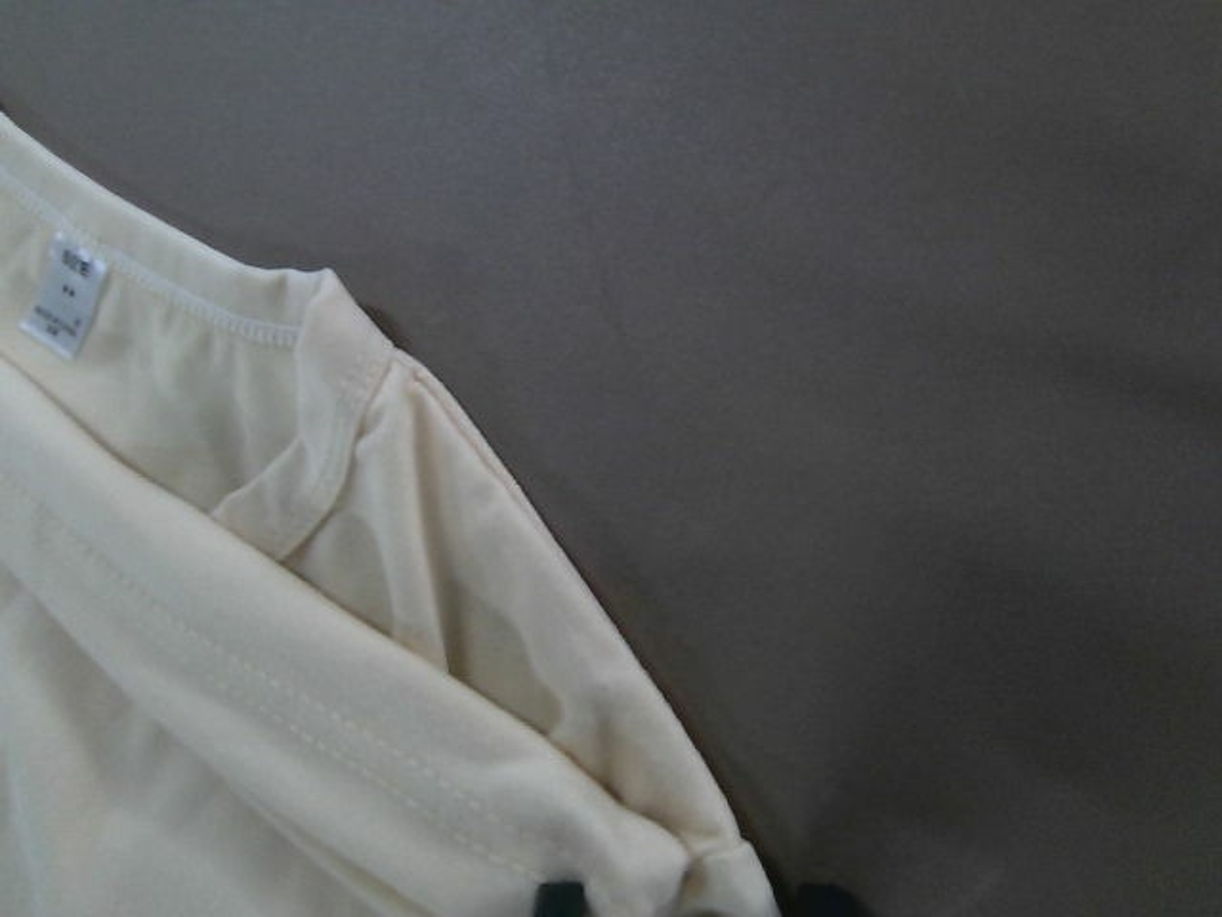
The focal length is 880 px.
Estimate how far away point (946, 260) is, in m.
0.145
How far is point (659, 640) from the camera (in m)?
0.160
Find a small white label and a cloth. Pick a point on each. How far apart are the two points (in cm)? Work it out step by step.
Small white label: at (62, 316), depth ≈ 21.6 cm
Cloth: at (316, 677), depth ≈ 17.0 cm
Difference in the image plane ≈ 11.0 cm
Depth difference = 21.6 - 17.0 = 4.6 cm
Distance = sqrt(difference in the image plane^2 + depth difference^2) = sqrt(11.0^2 + 4.6^2) = 11.9 cm
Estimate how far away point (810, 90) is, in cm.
15.5
